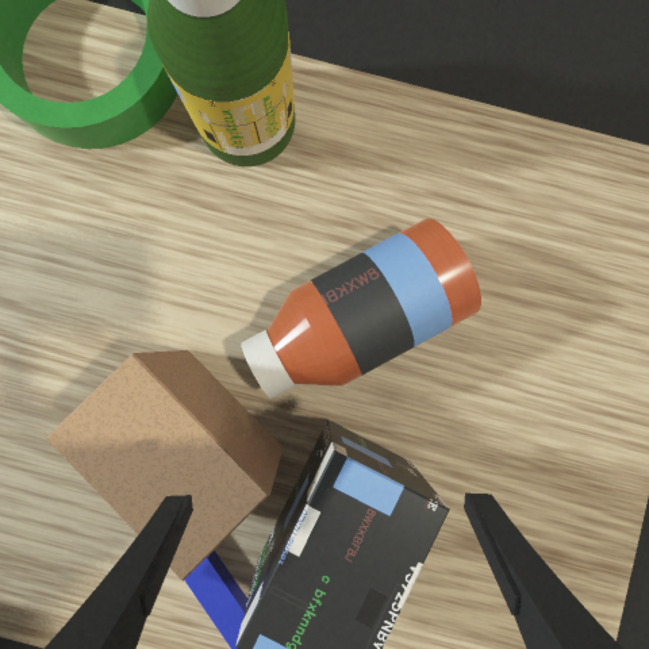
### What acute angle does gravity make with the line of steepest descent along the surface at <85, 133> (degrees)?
1

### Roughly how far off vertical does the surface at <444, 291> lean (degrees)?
71

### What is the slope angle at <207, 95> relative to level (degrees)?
90

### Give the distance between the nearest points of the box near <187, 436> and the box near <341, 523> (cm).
1.4

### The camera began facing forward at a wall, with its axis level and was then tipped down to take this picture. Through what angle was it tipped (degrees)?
87

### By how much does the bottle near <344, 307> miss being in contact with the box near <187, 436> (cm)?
1.7

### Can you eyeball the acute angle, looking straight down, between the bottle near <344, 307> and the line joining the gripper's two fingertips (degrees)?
28

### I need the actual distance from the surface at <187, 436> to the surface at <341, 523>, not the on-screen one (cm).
6.5

